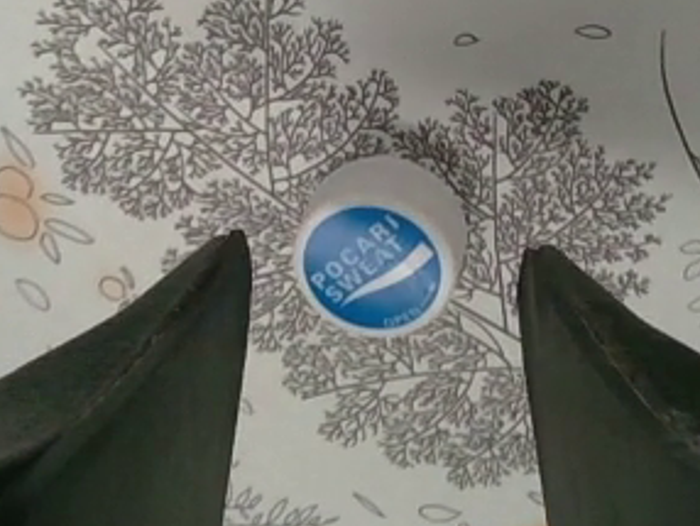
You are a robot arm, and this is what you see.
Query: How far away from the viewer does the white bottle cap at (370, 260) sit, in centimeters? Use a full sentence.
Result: Relative to the camera, the white bottle cap at (370, 260) sits at a depth of 16.6cm.
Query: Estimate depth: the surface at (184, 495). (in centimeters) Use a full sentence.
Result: From the lens, the surface at (184, 495) is about 10.9cm away.
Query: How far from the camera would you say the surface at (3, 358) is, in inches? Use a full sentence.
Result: Along the camera's viewing axis, the surface at (3, 358) is 8.5in out.
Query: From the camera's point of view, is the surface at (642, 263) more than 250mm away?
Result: Nope.
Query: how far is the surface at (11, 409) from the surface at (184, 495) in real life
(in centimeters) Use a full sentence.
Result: A string stretched from the surface at (184, 495) to the surface at (11, 409) would measure 2.9cm.
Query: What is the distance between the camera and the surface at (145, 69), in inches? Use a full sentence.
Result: The estimated depth of the surface at (145, 69) from the camera is 6.9in.
